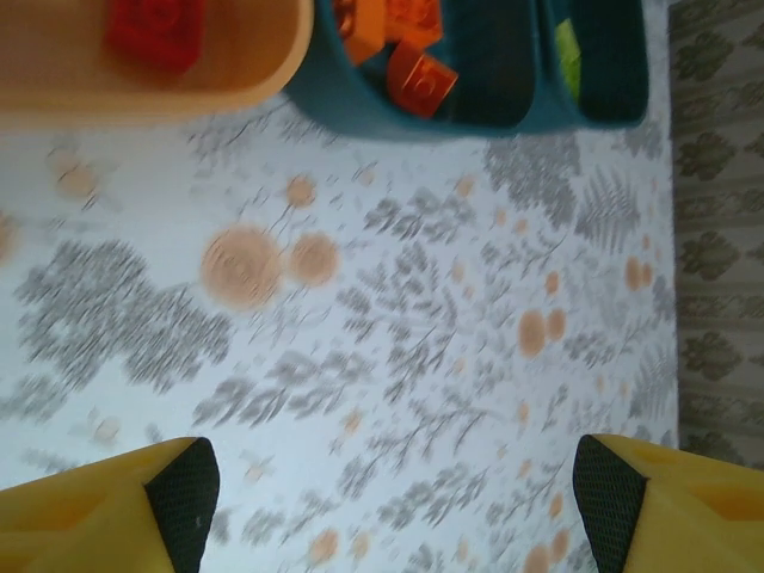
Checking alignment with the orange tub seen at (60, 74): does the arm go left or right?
Left.
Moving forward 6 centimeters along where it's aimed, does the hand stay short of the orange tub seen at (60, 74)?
Yes.
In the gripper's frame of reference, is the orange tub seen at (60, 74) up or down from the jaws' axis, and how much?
Up 6.8 centimeters.
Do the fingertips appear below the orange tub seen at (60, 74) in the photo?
Yes.
